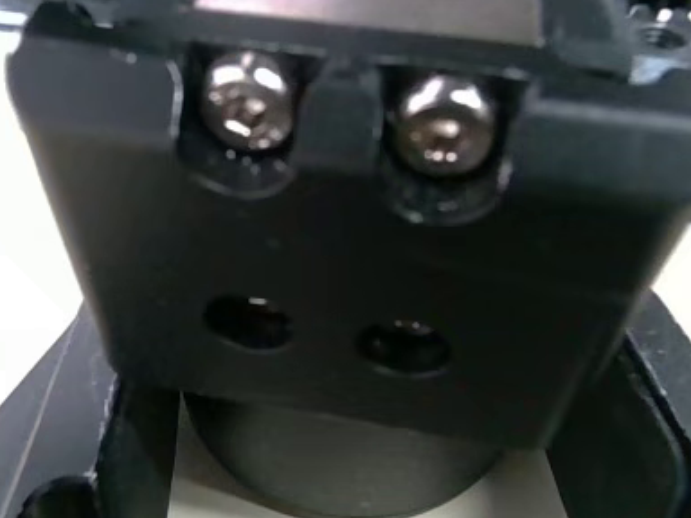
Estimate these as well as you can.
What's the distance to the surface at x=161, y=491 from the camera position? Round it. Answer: Approx. 7 cm.
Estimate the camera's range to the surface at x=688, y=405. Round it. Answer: Approx. 6 cm.
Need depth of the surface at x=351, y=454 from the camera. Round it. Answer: Approx. 7 cm.
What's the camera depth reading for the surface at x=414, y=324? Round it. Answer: Approx. 5 cm.
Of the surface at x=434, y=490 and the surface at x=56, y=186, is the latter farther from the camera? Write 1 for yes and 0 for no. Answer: 0
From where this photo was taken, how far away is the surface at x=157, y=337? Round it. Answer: Approx. 5 cm.
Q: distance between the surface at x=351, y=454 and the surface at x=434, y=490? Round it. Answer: Approx. 1 cm.
